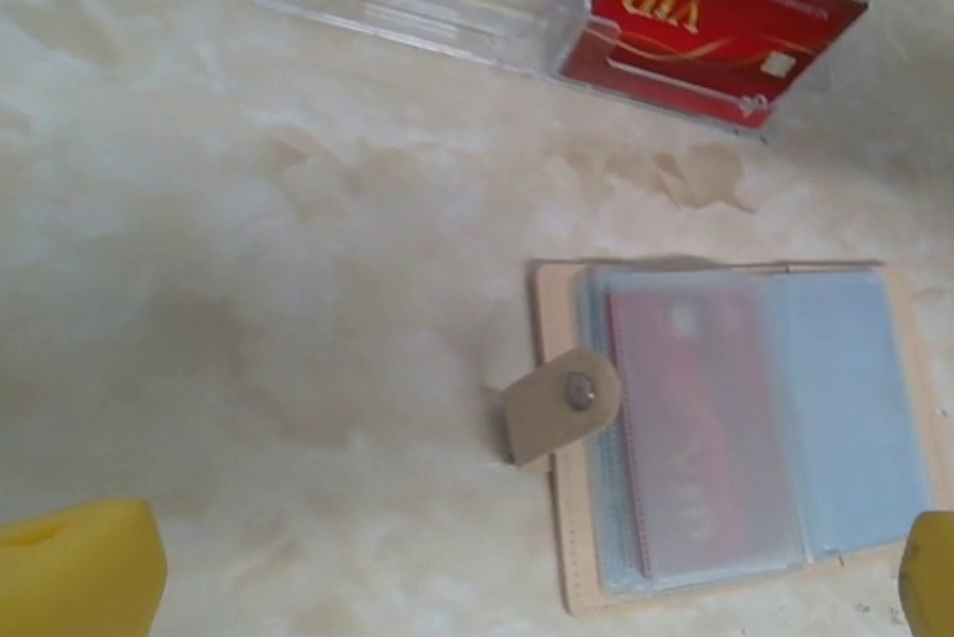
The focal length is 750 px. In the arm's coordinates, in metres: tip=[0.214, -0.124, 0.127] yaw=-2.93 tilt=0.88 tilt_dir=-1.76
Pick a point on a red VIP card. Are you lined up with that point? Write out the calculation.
Red VIP card: at (711, 18)
Spot straight below the gripper: (343, 534)
Error right in the picture ≈ 0.099 m
Error up in the picture ≈ 0.162 m
Picture right, in the arm's axes = (cos(yaw), sin(yaw)) = (cos(-2.93), sin(-2.93)) = (-0.978, -0.210)
Picture up, in the arm's axes = (-sin(yaw), cos(yaw)) = (0.210, -0.978)
Move = error right × picture right + error up × picture up = 0.099 × (-0.978, -0.210) + 0.162 × (0.210, -0.978) = (-0.063, -0.179) m
New position = tip + move = (0.214, -0.124) + (-0.063, -0.179) = (0.151, -0.303) m
Length of the move = √((-0.063)² + (-0.179)²) = 0.190 m
Lined up (within 0.02 m)? 0.190 ≥ 0.02, so no
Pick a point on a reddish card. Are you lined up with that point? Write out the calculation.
Reddish card: at (702, 436)
Spot straight below the gripper: (343, 534)
Error right in the picture ≈ 0.108 m
Error up in the picture ≈ 0.029 m
Picture right, in the arm's axes = (cos(yaw), sin(yaw)) = (cos(-2.93), sin(-2.93)) = (-0.978, -0.210)
Picture up, in the arm's axes = (-sin(yaw), cos(yaw)) = (0.210, -0.978)
Move = error right × picture right + error up × picture up = 0.108 × (-0.978, -0.210) + 0.029 × (0.210, -0.978) = (-0.100, -0.051) m
New position = tip + move = (0.214, -0.124) + (-0.100, -0.051) = (0.114, -0.175) m
Length of the move = √((-0.100)² + (-0.051)²) = 0.112 m
Lined up (within 0.02 m)? 0.112 ≥ 0.02, so no
